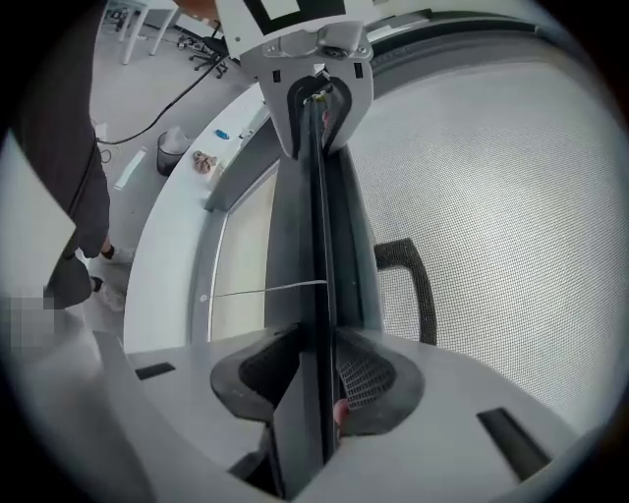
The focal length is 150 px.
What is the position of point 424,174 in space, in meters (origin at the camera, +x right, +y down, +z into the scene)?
(0.152, -0.112, 0.173)

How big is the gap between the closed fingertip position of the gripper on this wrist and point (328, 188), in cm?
11.8

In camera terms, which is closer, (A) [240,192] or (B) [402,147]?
(B) [402,147]

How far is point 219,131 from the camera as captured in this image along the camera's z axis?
716 mm

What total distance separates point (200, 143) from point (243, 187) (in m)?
0.540

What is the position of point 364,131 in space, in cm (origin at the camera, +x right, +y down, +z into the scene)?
(10.0, -26.6, 26.6)

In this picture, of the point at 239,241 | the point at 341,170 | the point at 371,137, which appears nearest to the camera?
the point at 341,170

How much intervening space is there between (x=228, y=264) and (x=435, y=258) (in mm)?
637

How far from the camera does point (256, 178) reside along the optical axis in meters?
0.541

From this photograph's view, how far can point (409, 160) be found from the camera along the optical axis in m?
0.191

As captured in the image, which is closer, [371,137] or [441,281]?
[441,281]

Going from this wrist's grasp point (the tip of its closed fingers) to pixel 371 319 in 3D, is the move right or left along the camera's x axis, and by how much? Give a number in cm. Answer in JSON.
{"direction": "right", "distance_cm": 4.7}

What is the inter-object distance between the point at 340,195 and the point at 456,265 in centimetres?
14.9

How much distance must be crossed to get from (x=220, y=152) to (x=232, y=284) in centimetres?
81.8

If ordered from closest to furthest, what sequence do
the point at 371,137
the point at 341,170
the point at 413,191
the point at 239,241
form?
the point at 341,170, the point at 413,191, the point at 371,137, the point at 239,241

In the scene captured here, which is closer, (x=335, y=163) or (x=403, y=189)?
(x=335, y=163)

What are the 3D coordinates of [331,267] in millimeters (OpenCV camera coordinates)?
(11, 12, 116)

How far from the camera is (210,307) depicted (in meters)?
0.532

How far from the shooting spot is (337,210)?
4.98 inches

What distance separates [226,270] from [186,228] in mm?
316

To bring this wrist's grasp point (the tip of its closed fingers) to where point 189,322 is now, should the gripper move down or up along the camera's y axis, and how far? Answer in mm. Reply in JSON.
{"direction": "down", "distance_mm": 250}

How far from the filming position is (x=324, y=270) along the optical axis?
0.378ft

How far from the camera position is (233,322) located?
43.7 cm

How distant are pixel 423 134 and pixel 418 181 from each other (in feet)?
0.348

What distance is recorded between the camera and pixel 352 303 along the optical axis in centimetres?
10.8

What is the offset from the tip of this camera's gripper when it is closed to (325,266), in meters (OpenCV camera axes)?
(0.013, -0.041, 0.009)

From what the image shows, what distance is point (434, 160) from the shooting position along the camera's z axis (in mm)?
165
